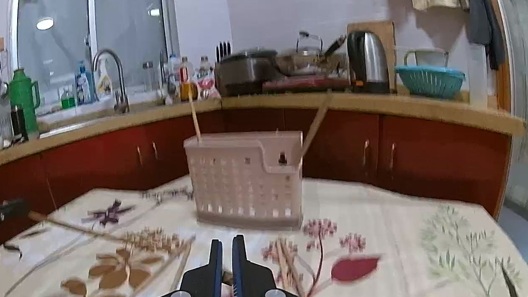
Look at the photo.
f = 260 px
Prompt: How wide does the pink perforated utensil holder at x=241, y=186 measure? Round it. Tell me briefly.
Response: 7 inches, roughly.

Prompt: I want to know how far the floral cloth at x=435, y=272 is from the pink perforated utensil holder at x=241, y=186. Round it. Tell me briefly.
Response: Roughly 12 inches.

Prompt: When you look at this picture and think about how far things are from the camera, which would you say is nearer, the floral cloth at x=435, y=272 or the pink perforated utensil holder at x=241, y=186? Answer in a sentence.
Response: It looks like the floral cloth is nearer.

